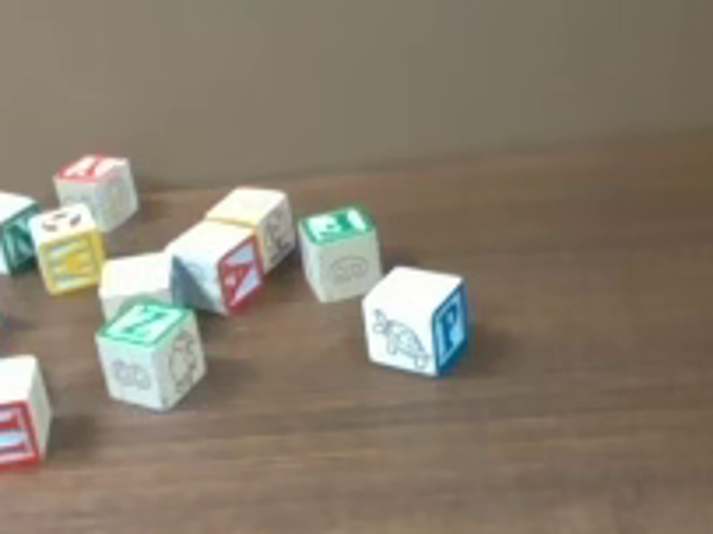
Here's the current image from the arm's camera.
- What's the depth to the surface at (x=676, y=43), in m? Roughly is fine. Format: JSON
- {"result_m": 0.61}
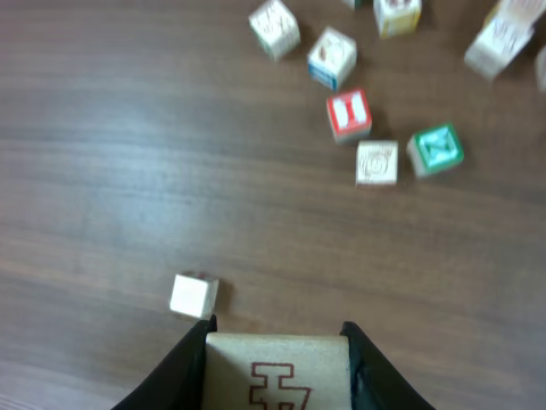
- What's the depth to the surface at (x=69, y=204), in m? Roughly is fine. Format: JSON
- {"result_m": 0.37}
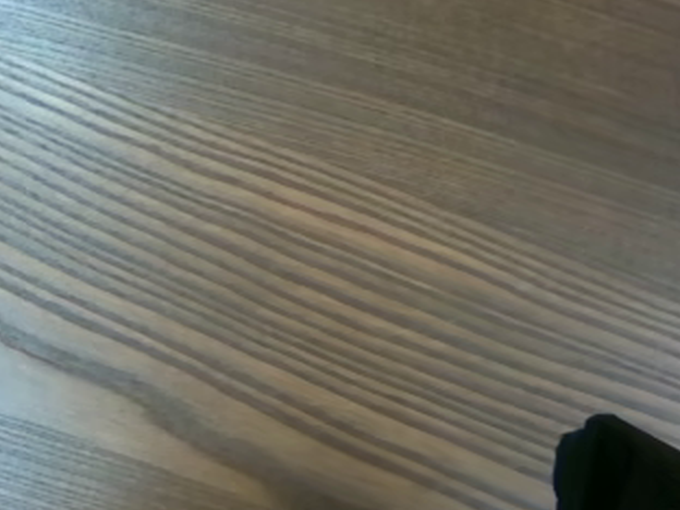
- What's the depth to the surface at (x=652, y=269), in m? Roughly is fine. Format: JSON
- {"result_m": 0.33}
